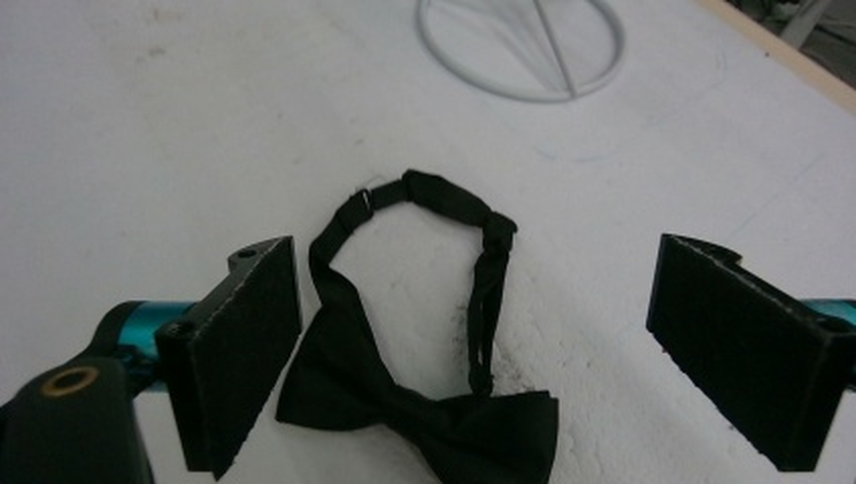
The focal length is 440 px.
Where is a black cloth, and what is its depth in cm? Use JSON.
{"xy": [483, 436], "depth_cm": 14.6}
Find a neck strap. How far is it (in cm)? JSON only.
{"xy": [422, 188], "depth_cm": 20.3}
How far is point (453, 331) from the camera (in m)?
0.181
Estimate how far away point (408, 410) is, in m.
0.150
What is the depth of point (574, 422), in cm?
16.9
